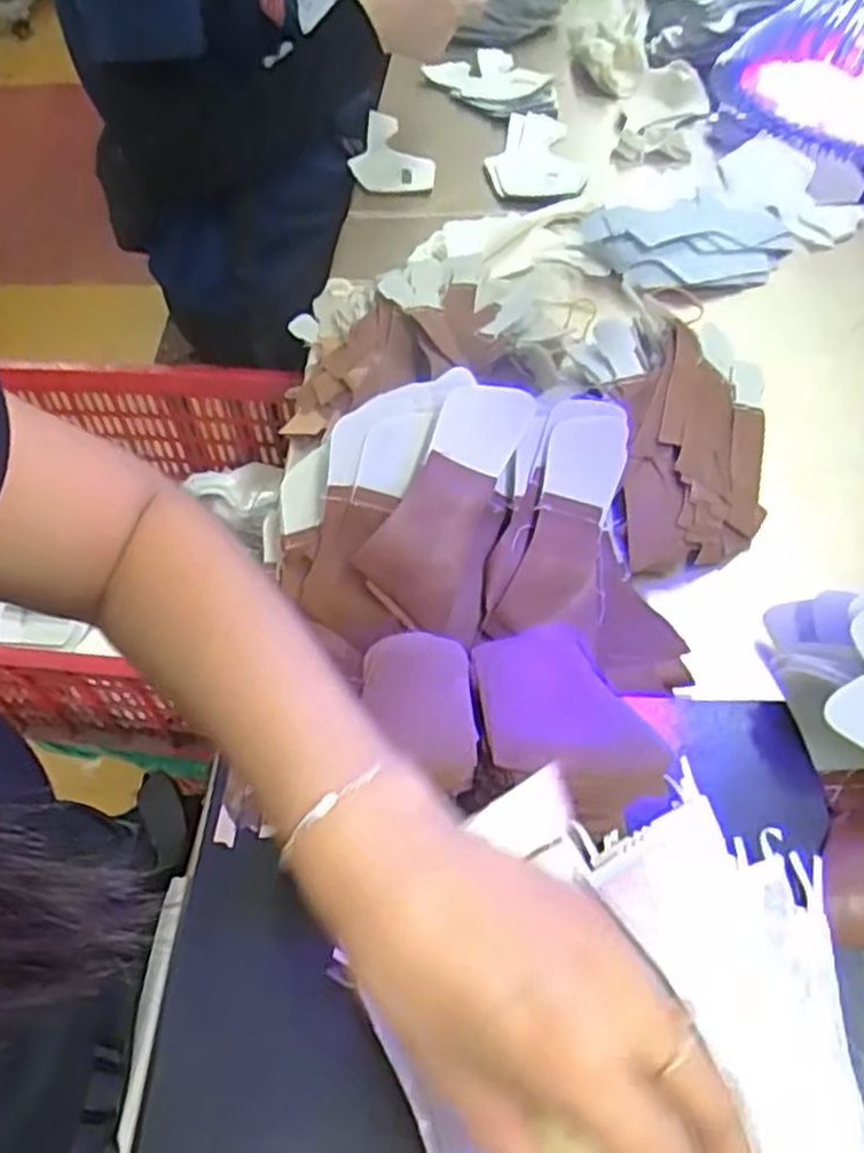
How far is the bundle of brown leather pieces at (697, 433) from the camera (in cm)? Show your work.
Endpoints: (680, 320), (700, 569)
True size ~ 16.8 cm
Size in the image = sqrt((700 - 680)**2 + (569 - 320)**2) = 250 px
Focal length ~ 790 px
Distance from the camera = focal length * true size / size in the image = 790 * 16.8 / 250 = 53.1 cm
